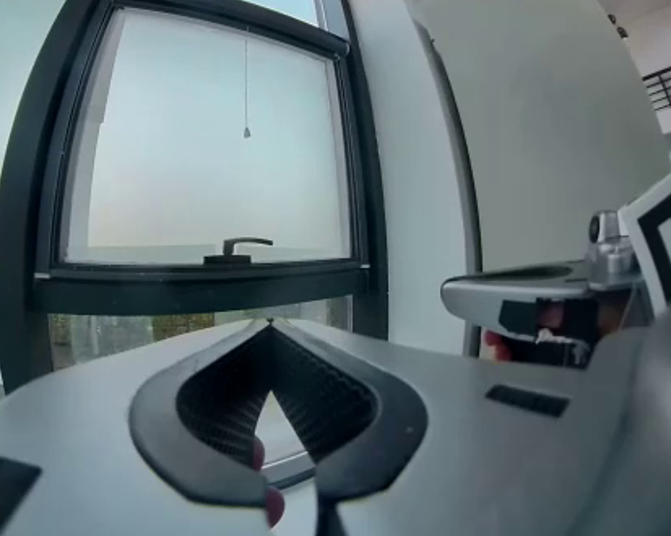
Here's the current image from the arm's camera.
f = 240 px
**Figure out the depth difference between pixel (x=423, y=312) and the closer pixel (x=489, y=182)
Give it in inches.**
8.1 inches

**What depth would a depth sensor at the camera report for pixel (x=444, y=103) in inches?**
22.1 inches

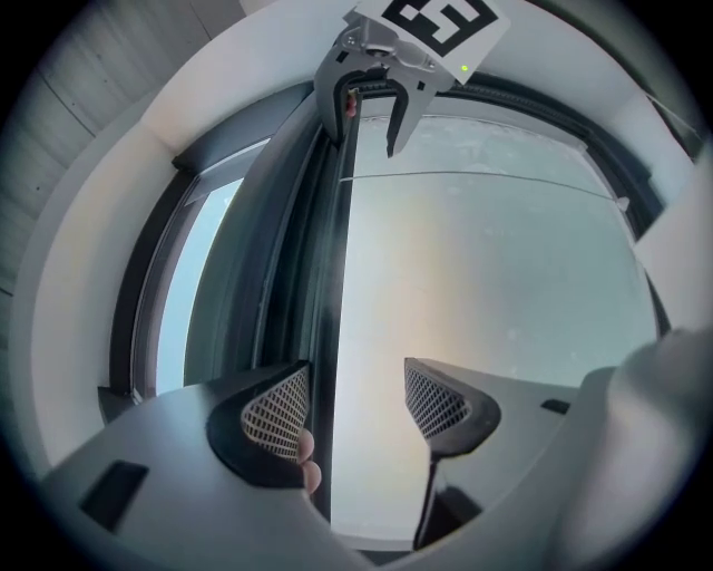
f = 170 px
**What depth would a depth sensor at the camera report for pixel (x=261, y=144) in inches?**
15.9 inches

